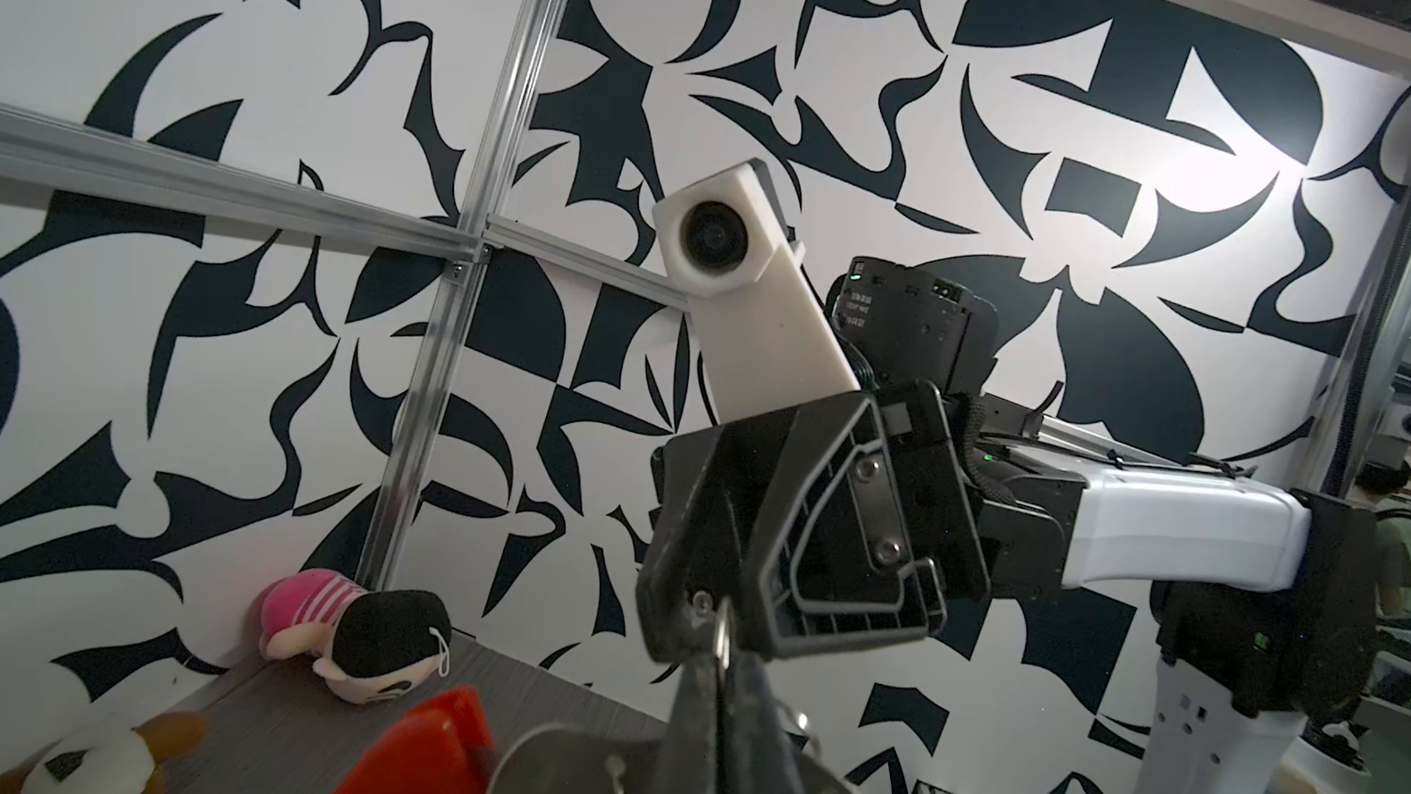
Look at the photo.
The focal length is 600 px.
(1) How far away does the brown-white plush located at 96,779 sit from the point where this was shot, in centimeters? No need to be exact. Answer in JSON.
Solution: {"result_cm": 40}
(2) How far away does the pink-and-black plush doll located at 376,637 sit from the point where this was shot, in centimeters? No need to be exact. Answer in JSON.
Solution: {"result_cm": 55}
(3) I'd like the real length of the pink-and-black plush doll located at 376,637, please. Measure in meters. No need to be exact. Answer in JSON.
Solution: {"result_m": 0.18}
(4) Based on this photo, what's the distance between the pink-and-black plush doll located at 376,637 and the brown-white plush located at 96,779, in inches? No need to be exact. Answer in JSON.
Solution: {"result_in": 7}
